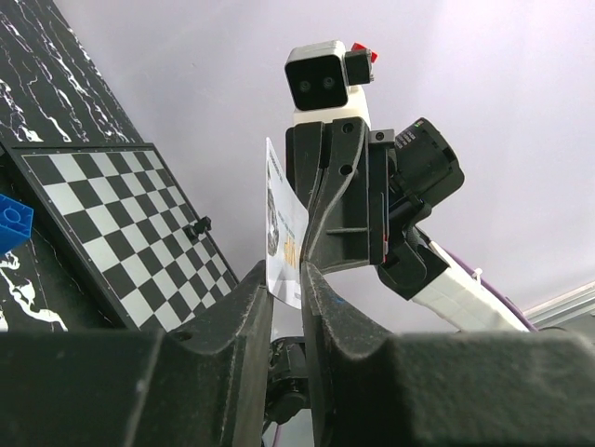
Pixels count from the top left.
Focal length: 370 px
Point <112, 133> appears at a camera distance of 58.9 cm.
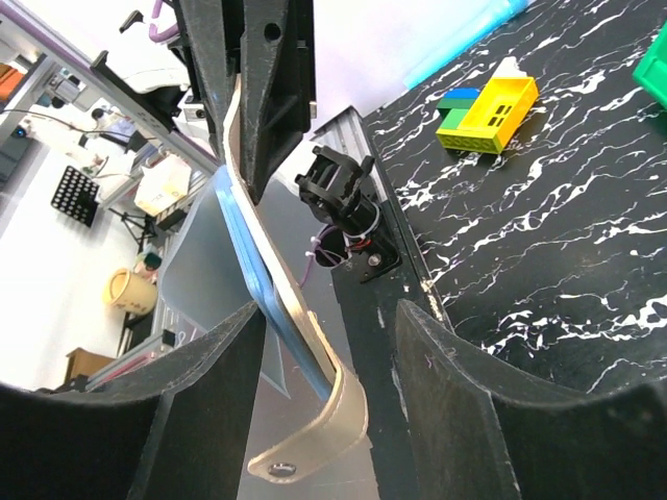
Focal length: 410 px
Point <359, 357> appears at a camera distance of 53.1 cm.
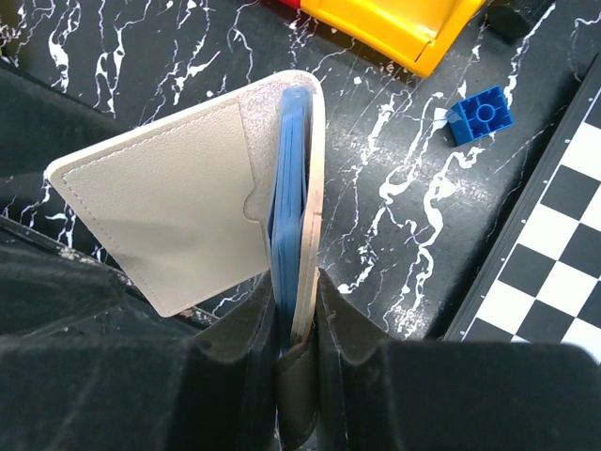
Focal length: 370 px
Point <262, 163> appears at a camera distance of 12.9 cm.
